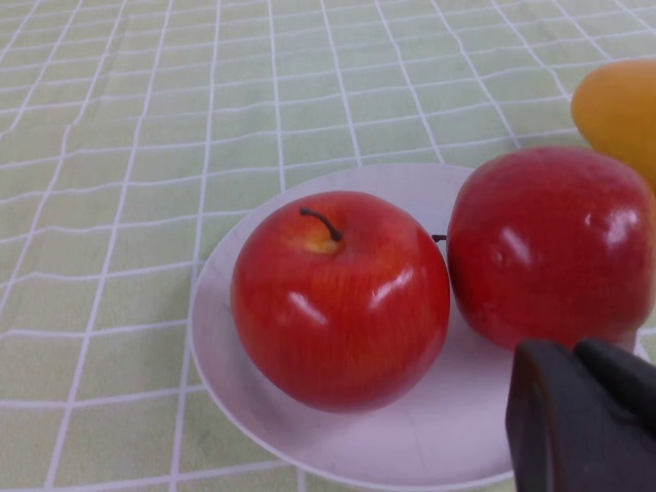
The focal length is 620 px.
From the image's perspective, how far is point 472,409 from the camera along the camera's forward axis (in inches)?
9.51

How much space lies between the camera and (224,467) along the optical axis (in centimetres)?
23.5

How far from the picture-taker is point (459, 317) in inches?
10.85

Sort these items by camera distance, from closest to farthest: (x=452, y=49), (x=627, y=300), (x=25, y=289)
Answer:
(x=627, y=300) → (x=25, y=289) → (x=452, y=49)

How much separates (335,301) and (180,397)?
100 millimetres

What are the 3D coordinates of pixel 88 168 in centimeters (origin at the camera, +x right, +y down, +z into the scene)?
(-15.1, -5.5, 39.9)

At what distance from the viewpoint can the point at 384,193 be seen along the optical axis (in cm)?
33.4

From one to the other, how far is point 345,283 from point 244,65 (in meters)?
0.339

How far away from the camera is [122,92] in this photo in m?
0.475

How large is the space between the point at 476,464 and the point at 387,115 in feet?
0.845

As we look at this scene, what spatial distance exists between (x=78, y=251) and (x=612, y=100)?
0.291 m

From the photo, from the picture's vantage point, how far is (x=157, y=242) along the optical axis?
1.111 ft

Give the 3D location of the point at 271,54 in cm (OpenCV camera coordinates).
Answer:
(-4.3, -16.1, 50.2)

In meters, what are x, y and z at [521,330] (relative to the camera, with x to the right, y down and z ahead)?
(0.071, 0.028, 0.224)

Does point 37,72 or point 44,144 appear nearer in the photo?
point 44,144

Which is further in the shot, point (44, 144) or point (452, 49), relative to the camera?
point (452, 49)

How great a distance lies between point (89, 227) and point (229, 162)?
0.303ft

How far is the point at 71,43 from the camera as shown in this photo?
0.555 metres

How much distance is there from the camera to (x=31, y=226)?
35.9cm

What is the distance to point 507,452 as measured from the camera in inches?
8.82

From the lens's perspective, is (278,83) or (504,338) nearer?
(504,338)

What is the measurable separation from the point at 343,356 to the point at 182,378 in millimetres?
98

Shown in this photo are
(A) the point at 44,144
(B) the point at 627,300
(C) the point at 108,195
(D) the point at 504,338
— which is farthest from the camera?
(A) the point at 44,144
